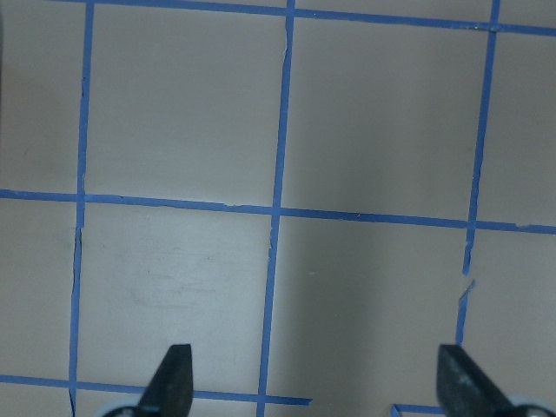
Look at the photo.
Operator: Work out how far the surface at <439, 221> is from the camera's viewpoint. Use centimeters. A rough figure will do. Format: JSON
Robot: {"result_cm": 50}
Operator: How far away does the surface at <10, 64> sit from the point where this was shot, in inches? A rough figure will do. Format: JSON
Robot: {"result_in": 19}
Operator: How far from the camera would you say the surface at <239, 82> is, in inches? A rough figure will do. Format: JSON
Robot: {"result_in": 19}
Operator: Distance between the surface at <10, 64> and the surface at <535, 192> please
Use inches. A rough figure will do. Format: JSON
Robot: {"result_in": 26}
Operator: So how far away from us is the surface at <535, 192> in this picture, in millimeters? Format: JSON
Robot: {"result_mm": 498}
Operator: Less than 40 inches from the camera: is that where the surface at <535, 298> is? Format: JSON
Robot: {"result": true}
